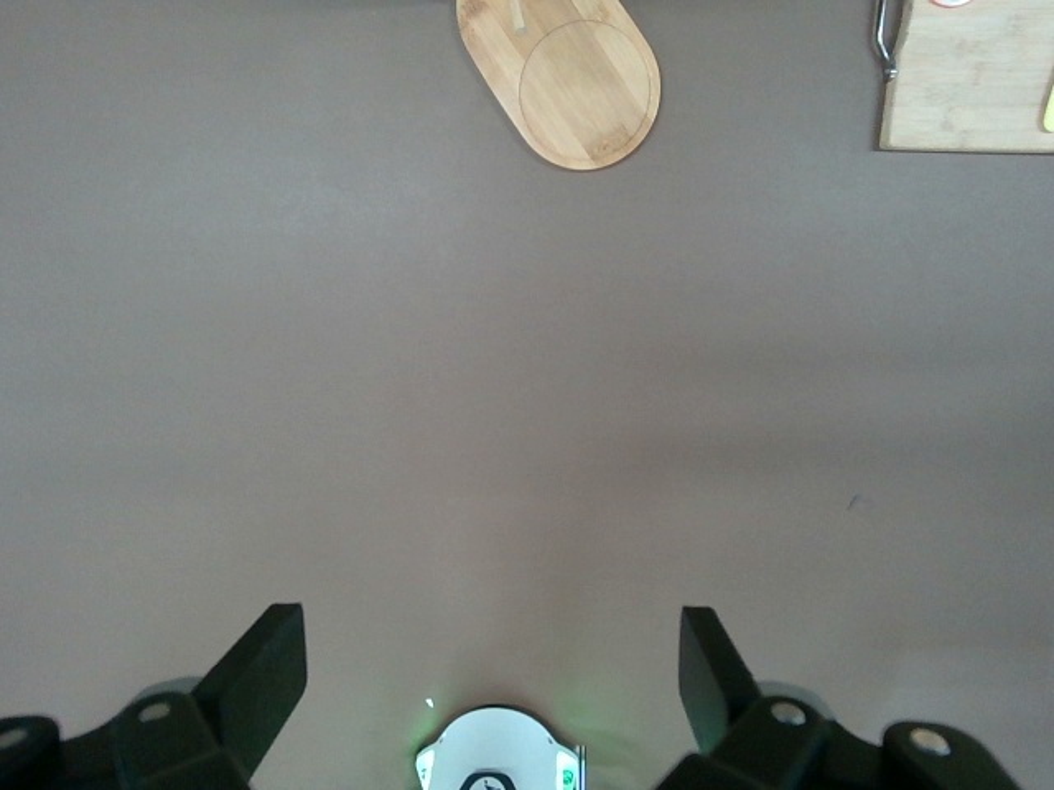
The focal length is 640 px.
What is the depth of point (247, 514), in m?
0.69
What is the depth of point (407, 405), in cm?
65.8
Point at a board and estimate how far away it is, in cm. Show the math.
Pixel: (568, 66)
Endpoints: (489, 85), (659, 85)
Size in the image = 659 - 489 = 170 px
True size ≈ 15.5 cm
Distance from the camera = focal length * true size / size in the image = 640 * 15.5 / 170 = 58.4 cm
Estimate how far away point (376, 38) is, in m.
0.58
